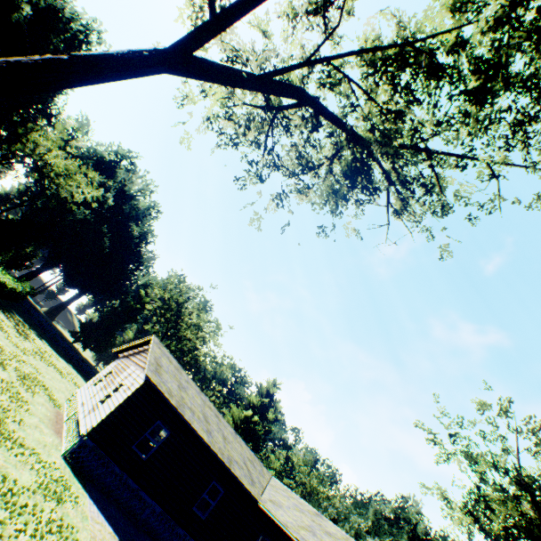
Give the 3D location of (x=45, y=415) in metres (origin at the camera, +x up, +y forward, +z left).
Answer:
(-7.61, 15.11, 11.81)

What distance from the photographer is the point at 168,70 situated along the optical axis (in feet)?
20.5

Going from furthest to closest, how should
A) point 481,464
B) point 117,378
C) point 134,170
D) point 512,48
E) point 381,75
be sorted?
point 134,170, point 481,464, point 117,378, point 381,75, point 512,48

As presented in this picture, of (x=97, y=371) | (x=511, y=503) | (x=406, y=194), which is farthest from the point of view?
(x=97, y=371)

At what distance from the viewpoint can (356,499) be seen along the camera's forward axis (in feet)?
187

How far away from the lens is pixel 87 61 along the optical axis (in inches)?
203

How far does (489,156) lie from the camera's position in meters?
10.6

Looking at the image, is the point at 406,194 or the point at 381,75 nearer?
the point at 381,75

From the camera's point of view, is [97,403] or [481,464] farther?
[481,464]

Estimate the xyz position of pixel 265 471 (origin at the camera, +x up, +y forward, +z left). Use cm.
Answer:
(-1608, 2281, 37)

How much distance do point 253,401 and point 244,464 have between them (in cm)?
4303

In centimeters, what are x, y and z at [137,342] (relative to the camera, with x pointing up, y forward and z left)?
(-542, 2162, 1003)

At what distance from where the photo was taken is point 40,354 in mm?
26599

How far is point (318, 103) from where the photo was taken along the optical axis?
963cm

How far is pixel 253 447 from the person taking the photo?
63004 mm

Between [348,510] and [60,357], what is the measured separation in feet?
186

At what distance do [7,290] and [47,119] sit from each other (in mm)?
56148

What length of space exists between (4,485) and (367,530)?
6055cm

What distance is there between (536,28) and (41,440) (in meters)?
21.1

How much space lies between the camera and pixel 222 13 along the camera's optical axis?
21.3 ft

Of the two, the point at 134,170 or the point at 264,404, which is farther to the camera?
the point at 134,170

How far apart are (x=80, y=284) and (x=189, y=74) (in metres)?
68.3

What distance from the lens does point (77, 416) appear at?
641 inches
